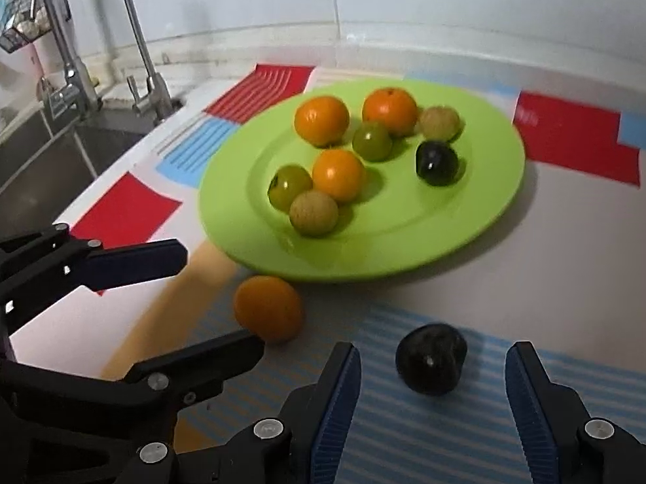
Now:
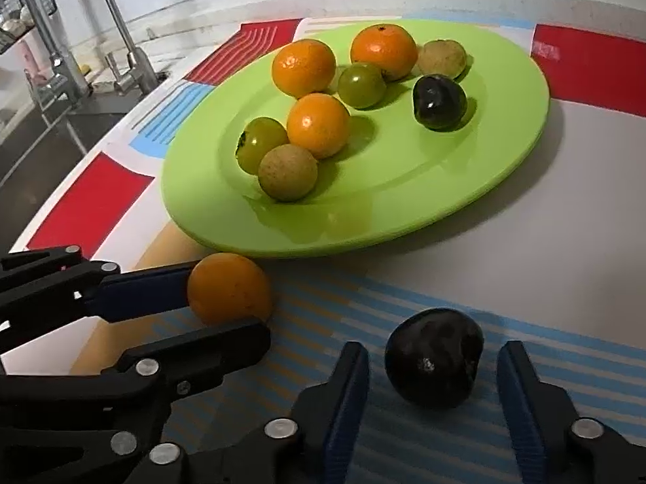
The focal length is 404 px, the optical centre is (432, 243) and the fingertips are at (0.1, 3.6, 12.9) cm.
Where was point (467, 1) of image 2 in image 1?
[461, 67]
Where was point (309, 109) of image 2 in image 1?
[332, 162]
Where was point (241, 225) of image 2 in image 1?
[272, 253]
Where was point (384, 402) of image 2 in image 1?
[390, 392]
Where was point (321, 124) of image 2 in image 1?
[343, 175]
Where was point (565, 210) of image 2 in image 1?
[533, 253]
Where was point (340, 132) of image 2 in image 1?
[357, 182]
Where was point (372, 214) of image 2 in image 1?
[380, 250]
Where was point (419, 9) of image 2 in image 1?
[418, 70]
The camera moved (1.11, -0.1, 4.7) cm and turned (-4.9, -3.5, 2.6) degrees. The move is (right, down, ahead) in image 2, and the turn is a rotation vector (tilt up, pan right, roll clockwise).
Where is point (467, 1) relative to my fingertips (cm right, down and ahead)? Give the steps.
In image 1: (461, 67)
Lens distortion: too large to triangulate
Estimated depth ≈ 25.8 cm
Right of the camera ≈ 2.6 cm
Down from the camera ≈ -17.8 cm
Offset = (right, down, depth) - fingertips = (2.6, -17.8, 25.8) - (0.1, 3.6, 12.9) = (2.5, -21.4, 12.9) cm
Would closing now pinch that exact spot? no
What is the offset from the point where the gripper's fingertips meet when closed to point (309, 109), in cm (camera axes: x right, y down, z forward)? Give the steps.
In image 1: (332, 162)
Lens distortion: too large to triangulate
Estimated depth ≈ 17.5 cm
Right of the camera ≈ -5.8 cm
Down from the camera ≈ -6.2 cm
Offset = (right, down, depth) - fingertips = (-5.8, -6.2, 17.5) - (0.1, 3.6, 12.9) = (-5.9, -9.8, 4.6) cm
Would closing now pinch that exact spot? no
